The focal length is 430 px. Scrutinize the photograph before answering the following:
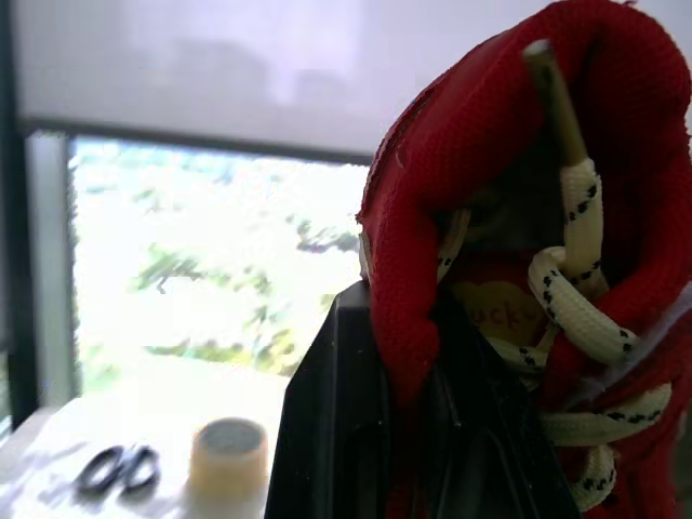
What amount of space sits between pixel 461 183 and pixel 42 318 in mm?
909

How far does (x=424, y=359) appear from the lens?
6.2cm

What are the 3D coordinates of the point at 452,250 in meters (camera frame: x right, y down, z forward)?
(0.018, -0.002, 0.071)

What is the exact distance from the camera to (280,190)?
788 millimetres

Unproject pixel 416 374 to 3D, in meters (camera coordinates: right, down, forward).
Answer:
(0.010, 0.017, 0.062)

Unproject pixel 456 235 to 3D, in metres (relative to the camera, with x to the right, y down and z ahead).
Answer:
(0.019, -0.004, 0.071)

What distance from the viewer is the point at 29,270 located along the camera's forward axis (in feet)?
2.414

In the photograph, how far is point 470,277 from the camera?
3.20 inches

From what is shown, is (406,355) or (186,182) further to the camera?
(186,182)

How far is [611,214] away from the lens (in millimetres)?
68

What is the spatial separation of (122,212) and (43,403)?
0.386m

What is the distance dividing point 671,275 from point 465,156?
0.034 metres

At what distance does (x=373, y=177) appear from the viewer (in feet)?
0.283

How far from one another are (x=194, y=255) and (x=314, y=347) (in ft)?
2.702

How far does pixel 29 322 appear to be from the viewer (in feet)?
2.465

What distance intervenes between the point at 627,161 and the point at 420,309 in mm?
39

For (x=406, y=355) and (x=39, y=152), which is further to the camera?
(x=39, y=152)

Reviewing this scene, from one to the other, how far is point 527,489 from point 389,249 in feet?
0.122

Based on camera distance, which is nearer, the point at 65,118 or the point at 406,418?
the point at 406,418

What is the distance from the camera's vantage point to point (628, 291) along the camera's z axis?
0.062m

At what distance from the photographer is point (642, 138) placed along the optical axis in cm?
6.1
